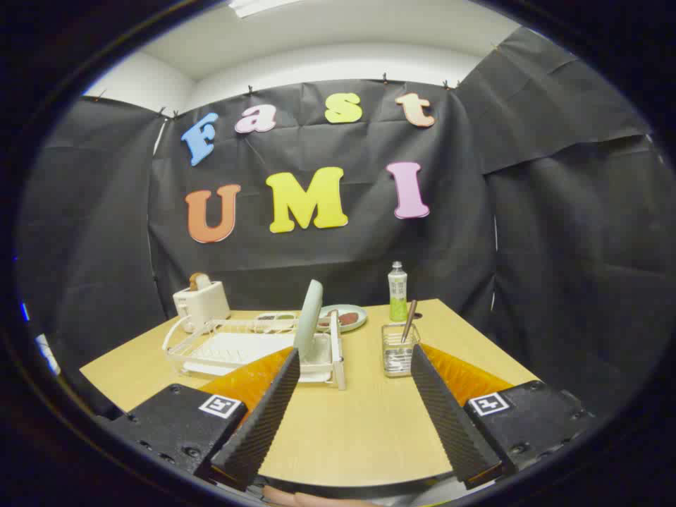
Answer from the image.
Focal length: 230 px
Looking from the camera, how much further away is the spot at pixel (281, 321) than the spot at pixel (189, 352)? 23.7 centimeters
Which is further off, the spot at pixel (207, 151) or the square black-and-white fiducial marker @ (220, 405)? the spot at pixel (207, 151)
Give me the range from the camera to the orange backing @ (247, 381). 9.0 centimeters
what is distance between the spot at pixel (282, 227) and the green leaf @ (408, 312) no green leaf in view
